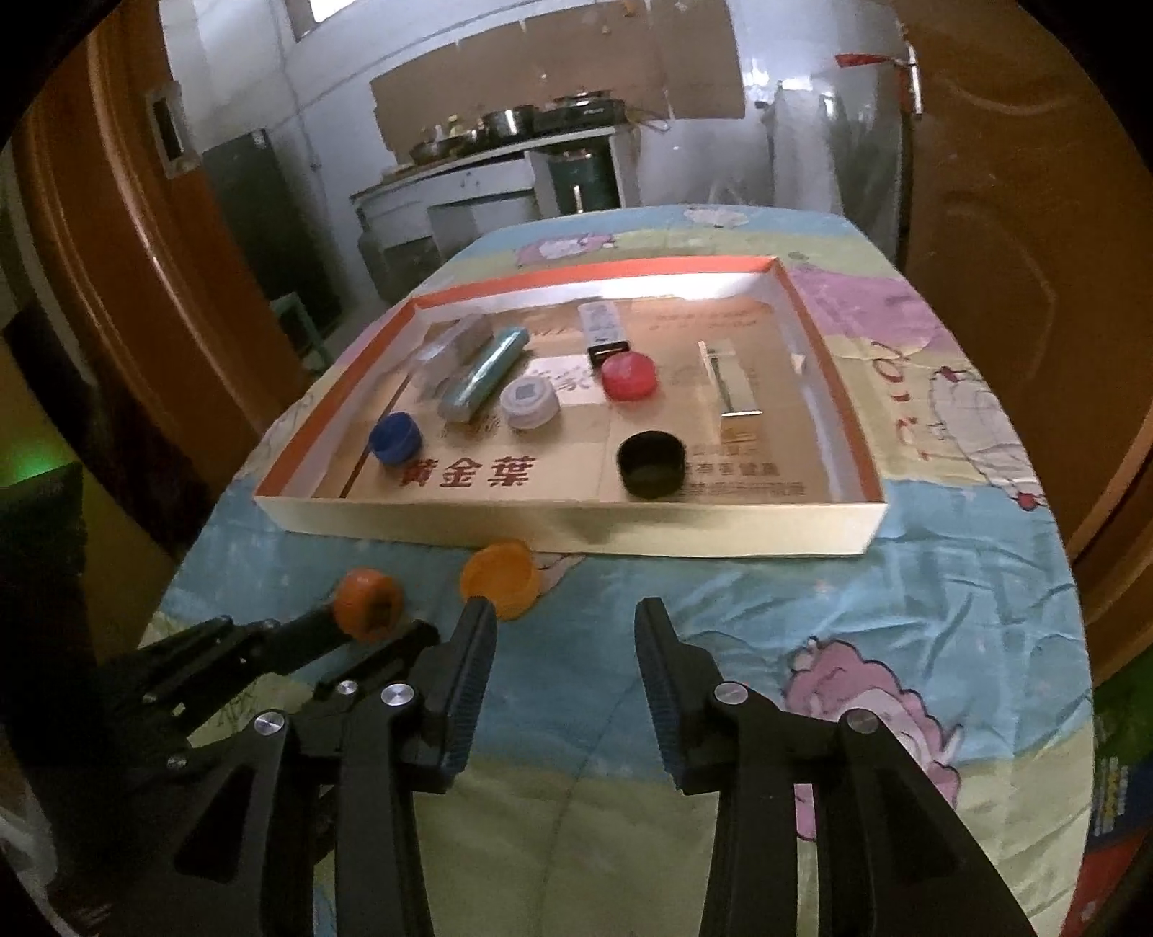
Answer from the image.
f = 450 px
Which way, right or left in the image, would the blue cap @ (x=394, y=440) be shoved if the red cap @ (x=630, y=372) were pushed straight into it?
left

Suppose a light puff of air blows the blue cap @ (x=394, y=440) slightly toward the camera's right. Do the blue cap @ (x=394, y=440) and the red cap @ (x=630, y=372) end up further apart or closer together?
closer together

